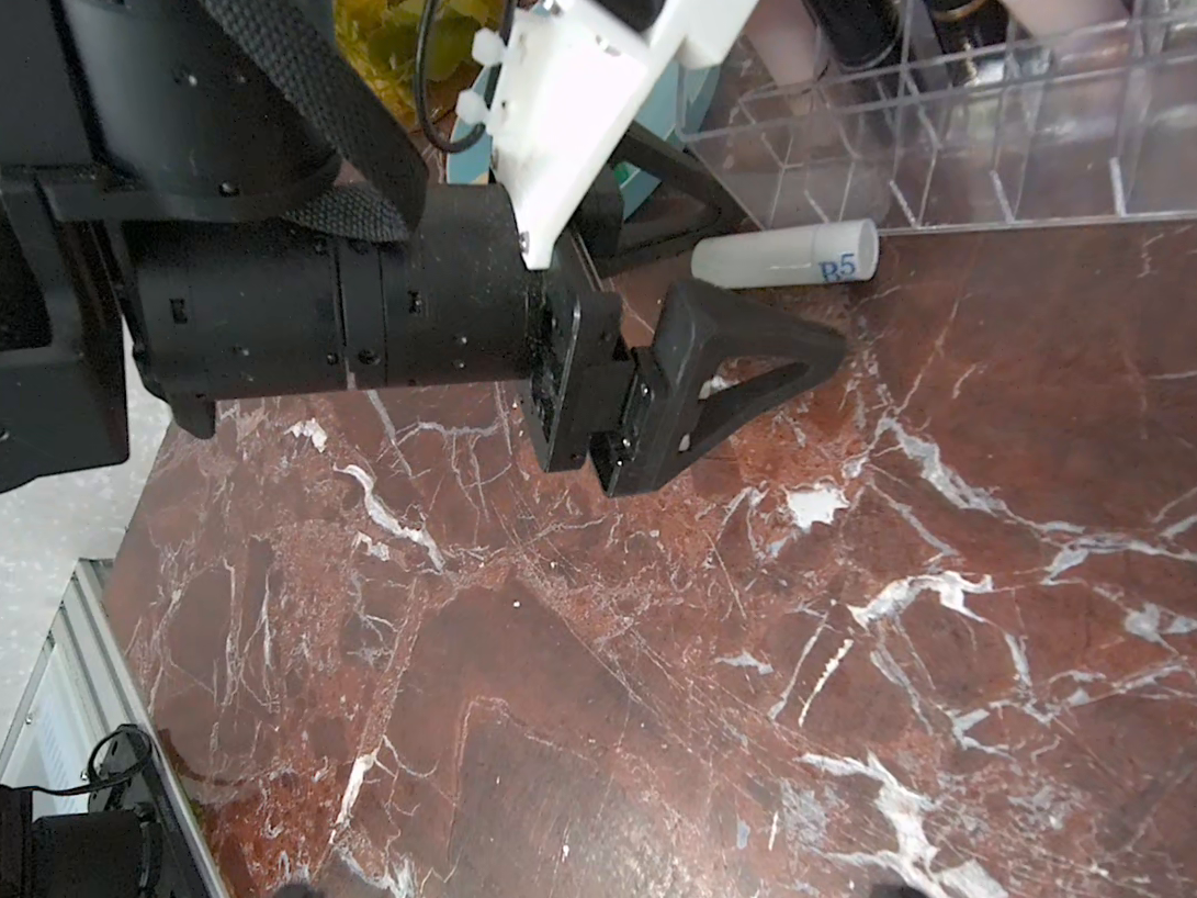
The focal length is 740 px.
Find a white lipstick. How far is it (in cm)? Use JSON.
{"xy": [790, 251], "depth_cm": 26.6}
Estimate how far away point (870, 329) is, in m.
0.26
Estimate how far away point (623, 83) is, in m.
0.18
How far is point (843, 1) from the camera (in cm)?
21.2
